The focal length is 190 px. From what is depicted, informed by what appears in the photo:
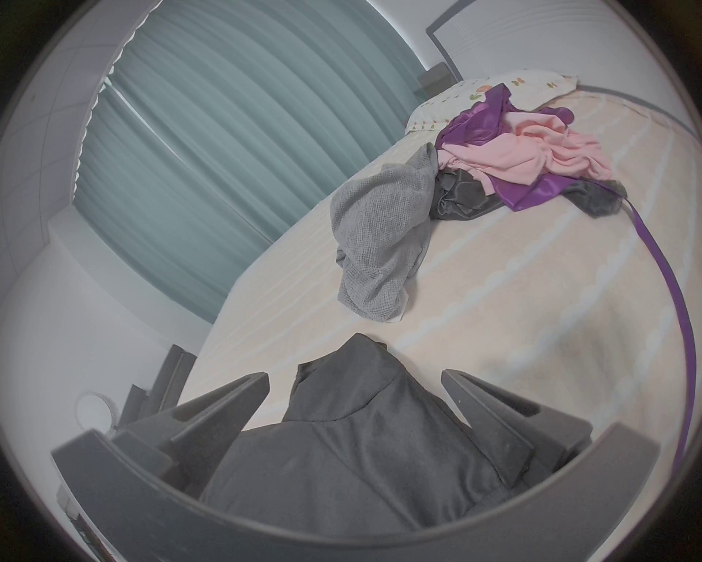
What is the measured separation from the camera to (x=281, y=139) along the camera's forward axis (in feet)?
3.45

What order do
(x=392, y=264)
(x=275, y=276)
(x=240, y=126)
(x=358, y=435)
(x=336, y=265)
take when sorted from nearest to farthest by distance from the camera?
1. (x=358, y=435)
2. (x=392, y=264)
3. (x=336, y=265)
4. (x=275, y=276)
5. (x=240, y=126)

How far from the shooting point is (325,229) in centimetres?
63.0

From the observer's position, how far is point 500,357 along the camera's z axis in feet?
0.41

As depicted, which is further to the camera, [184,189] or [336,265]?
[184,189]

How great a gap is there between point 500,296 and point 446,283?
0.208ft

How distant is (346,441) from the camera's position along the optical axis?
0.463 feet

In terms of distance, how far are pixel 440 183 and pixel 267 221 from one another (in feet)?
4.72

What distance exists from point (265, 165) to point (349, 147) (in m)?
0.60

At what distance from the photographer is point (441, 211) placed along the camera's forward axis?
0.869 ft

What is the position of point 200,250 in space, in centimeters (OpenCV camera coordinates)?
(-142.5, -28.6, 150.9)

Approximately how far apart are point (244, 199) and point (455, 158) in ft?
4.87

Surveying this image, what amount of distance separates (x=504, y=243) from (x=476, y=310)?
94 mm

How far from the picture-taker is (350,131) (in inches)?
42.11

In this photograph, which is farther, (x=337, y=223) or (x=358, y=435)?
(x=337, y=223)

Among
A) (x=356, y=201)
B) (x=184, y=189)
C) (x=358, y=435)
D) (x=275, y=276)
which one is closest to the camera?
(x=358, y=435)

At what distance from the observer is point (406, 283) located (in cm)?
24.6

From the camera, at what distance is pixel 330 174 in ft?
4.10

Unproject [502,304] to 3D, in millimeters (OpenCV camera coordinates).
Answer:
(144, 22, 149)

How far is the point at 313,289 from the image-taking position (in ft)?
1.32

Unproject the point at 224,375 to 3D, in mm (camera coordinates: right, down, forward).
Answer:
(-357, 266, 442)

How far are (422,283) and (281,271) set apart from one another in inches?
21.36

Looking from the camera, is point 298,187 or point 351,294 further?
point 298,187
